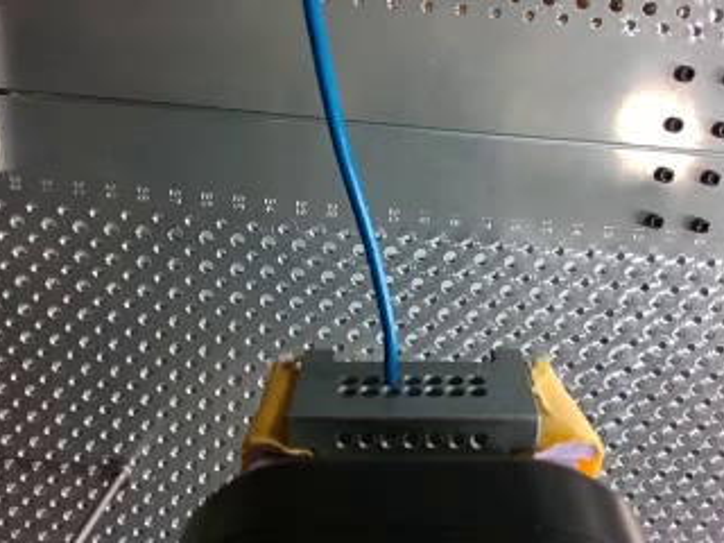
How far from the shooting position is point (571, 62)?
408mm

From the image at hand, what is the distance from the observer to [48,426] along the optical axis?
0.49 m

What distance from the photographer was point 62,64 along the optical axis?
42.3cm

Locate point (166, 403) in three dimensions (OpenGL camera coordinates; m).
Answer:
(-0.137, -0.093, -0.484)

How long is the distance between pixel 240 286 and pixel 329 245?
65 mm

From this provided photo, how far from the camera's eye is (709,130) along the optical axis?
41.4 cm

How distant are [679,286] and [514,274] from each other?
4.34 inches

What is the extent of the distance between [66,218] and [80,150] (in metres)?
0.04

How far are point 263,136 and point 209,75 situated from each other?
0.05 m

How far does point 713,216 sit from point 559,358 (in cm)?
13.5

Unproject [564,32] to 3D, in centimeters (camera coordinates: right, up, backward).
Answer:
(12.0, 14.1, -40.3)

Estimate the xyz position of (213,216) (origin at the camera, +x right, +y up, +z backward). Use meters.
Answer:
(-0.095, 0.035, -0.445)

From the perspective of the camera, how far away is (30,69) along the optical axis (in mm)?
425

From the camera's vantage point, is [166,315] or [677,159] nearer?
[677,159]

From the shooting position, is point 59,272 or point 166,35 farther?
point 59,272

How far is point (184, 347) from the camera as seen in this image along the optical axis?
47.2cm

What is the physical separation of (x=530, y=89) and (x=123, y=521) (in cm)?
42.1

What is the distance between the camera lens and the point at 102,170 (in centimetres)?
44.0

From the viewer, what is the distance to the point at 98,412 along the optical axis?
48.9 centimetres

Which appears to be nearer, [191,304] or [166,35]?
[166,35]

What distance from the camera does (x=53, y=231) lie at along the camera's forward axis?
0.45 m
